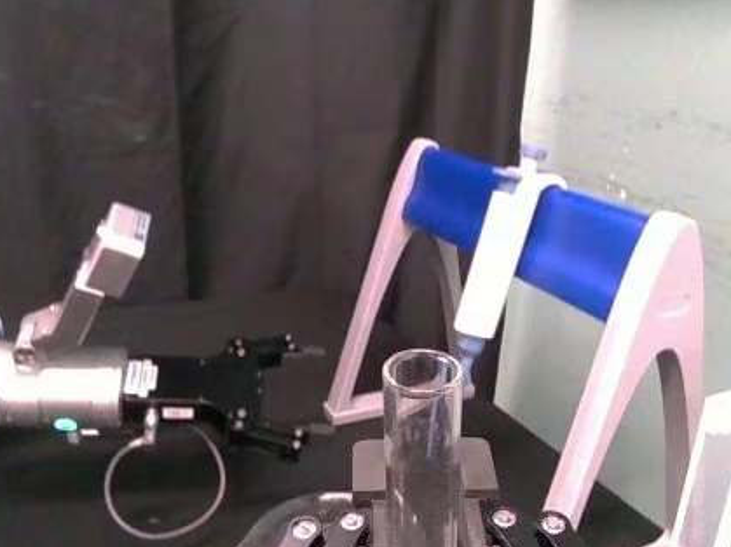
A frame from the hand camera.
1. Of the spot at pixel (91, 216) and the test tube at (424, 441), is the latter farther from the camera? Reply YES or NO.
NO.
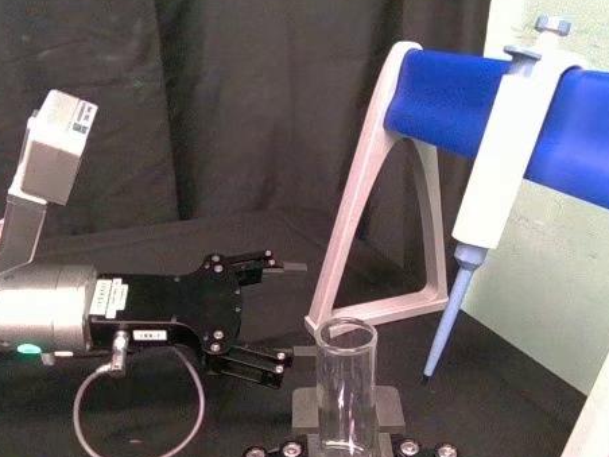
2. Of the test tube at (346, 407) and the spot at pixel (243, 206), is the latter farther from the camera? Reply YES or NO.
YES.
